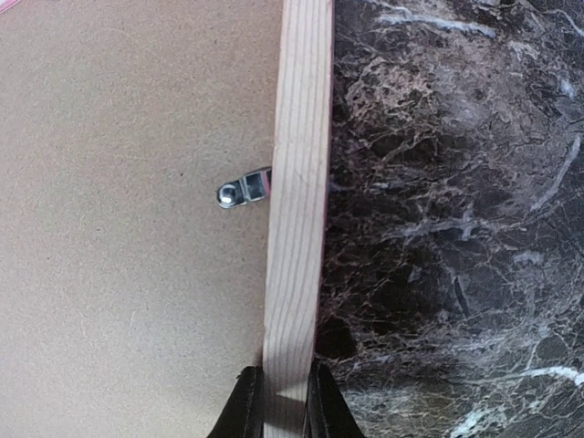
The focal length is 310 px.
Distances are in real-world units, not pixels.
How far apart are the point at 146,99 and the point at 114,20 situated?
0.150ft

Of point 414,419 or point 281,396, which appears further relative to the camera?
point 414,419

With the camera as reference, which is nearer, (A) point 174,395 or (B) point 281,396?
(B) point 281,396

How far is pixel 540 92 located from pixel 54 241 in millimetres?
208

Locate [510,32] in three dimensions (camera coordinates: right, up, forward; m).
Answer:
(0.090, 0.074, 0.085)

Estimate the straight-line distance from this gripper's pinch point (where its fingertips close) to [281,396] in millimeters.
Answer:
10

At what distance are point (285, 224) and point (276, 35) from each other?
0.064 meters

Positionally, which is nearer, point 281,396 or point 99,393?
point 281,396

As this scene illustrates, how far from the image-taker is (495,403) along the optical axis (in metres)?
0.098

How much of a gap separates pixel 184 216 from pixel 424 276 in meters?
0.084

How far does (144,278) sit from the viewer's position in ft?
0.340

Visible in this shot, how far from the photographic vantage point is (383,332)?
4.10 inches

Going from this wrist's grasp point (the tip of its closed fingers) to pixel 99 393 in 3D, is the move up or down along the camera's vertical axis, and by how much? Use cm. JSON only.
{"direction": "down", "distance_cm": 2.8}

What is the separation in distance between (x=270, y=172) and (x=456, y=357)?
0.098 meters

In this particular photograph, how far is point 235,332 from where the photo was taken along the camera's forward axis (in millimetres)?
101

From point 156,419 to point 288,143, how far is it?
0.123 m

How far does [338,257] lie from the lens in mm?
105

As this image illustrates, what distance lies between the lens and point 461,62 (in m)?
0.091

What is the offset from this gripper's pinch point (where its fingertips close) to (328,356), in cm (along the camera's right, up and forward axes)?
(1.6, 0.1, 1.5)

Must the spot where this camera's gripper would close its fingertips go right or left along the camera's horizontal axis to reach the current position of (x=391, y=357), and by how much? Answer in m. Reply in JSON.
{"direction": "right", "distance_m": 0.040}

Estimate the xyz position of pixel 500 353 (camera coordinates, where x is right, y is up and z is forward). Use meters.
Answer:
(0.087, -0.054, 0.097)

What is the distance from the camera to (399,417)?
0.346ft

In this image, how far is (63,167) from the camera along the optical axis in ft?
0.347

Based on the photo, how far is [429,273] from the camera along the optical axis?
10.0 centimetres

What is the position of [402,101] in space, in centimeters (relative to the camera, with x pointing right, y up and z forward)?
(4.1, 4.0, 9.6)
